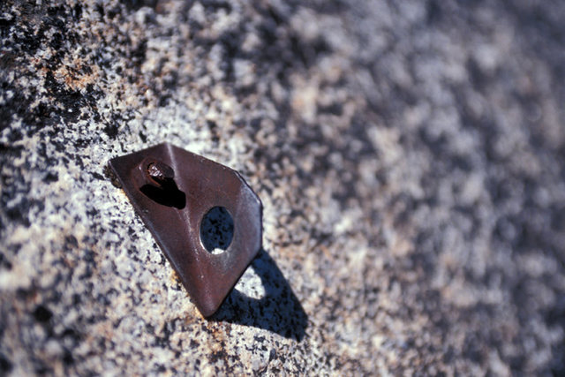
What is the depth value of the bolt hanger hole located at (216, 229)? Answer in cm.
I'd estimate 21.2cm.

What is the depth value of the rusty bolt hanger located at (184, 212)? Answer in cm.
I'd estimate 19.8cm.

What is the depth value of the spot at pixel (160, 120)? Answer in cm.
I'd estimate 22.2cm.

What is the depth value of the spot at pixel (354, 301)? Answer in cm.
I'd estimate 23.7cm.

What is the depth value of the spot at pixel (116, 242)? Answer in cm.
I'd estimate 18.2cm.

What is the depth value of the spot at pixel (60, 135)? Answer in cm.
I'd estimate 18.7cm.

